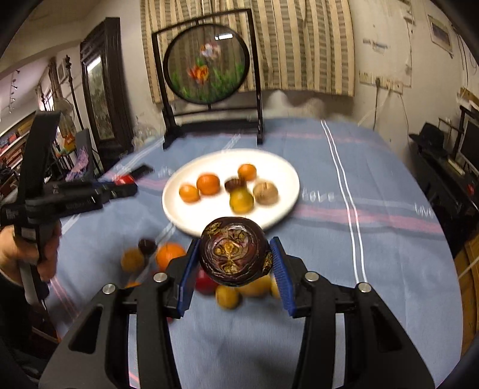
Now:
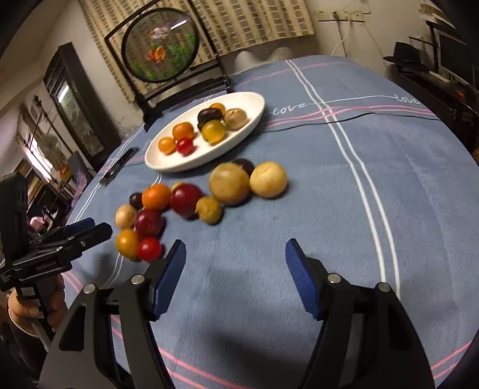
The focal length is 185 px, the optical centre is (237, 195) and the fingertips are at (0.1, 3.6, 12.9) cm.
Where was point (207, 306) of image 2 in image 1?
[215, 382]
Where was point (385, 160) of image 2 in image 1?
[385, 282]
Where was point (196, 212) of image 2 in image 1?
[214, 295]
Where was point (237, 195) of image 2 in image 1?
[258, 294]
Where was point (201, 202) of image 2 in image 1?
[222, 290]
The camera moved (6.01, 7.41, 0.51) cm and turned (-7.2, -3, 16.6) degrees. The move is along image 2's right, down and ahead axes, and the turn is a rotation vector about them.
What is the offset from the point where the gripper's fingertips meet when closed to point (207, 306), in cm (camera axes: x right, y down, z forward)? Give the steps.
Same point in image 1: (215, 382)
Lens distortion: too large to triangulate
Depth ~ 13.3 cm
Right of the camera ~ -2.5 cm
Down from the camera ~ 9.4 cm
Offset = (right, down, depth) - fingertips = (-2.5, 9.4, 13.3) - (0.1, 3.6, 12.9) = (-2.6, 5.8, 0.4) cm
Would closing now pinch that exact spot? no
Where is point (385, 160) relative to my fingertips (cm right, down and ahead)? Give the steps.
Same point in image 1: (385, 282)
Lens distortion: too large to triangulate
Depth ~ 15.6 cm
Right of the camera ~ 16.8 cm
Down from the camera ~ -4.0 cm
Offset = (right, down, depth) - fingertips = (16.8, -4.0, 15.6) - (0.1, 3.6, 12.9) = (16.7, -7.6, 2.7) cm
Would closing now pinch that exact spot? no
